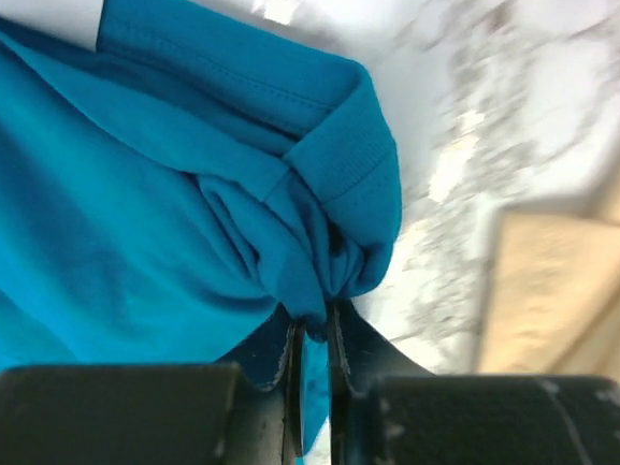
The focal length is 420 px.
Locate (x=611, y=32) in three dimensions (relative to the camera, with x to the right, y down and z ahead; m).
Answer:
(0.078, -0.052, 0.106)

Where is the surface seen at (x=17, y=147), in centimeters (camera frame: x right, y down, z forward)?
(-9.3, -2.7, 13.6)

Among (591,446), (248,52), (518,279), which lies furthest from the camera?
(518,279)

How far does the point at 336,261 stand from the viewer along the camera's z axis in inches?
5.19

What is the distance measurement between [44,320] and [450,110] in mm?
165

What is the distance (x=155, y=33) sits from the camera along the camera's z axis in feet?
0.394

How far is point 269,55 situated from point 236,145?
0.088ft

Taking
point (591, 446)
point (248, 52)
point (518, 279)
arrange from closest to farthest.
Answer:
point (591, 446), point (248, 52), point (518, 279)

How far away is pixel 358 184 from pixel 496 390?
95 millimetres

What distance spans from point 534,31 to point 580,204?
0.056 metres

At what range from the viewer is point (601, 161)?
4.84 inches

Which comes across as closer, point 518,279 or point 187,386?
point 187,386

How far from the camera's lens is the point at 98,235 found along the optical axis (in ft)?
0.488

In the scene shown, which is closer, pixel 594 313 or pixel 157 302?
pixel 594 313

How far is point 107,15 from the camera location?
12.0 cm

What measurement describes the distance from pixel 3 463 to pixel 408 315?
14.9cm

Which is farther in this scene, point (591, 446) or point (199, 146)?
point (199, 146)

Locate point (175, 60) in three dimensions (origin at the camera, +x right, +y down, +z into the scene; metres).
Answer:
(-0.039, -0.049, 0.122)

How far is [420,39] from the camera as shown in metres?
0.114

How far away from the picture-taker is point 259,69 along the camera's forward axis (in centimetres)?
12.0

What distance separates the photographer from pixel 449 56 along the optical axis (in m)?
0.115

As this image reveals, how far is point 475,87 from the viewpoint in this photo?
0.388 ft
